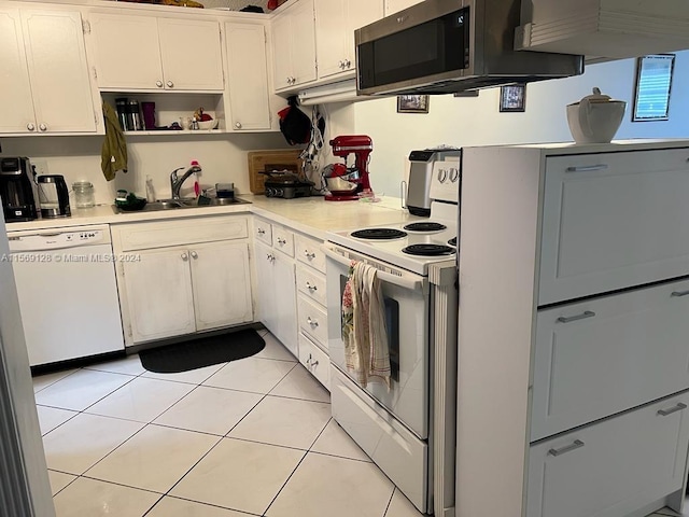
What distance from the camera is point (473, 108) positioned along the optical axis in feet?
16.5

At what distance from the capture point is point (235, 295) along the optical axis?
351 cm

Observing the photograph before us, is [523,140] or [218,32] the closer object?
[218,32]

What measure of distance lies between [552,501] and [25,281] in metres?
2.88

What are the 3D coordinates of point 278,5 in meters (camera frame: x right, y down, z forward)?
(-0.47, -1.78, 3.55)

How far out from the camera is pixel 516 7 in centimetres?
153

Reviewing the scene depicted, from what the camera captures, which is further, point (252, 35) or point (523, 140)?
point (523, 140)

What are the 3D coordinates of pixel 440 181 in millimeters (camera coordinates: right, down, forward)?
(448, -358, 2344)

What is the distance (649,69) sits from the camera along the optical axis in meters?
4.68

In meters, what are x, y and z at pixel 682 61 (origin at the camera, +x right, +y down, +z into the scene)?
(3.18, -1.85, 4.75)

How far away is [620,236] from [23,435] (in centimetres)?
152

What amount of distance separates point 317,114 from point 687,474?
3071mm

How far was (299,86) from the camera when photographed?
10.8 ft

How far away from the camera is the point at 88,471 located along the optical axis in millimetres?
2150

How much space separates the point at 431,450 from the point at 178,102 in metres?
3.08

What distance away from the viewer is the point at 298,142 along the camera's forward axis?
385 centimetres

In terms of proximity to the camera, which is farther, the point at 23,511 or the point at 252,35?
the point at 252,35

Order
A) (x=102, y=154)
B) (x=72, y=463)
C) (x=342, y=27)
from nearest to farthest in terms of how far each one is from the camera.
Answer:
(x=72, y=463), (x=342, y=27), (x=102, y=154)

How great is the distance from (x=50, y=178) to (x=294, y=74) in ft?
5.42

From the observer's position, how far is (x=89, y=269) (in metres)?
3.04

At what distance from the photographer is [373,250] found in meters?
1.88

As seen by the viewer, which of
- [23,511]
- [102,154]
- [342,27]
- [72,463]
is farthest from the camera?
[102,154]

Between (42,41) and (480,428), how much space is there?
10.6 ft
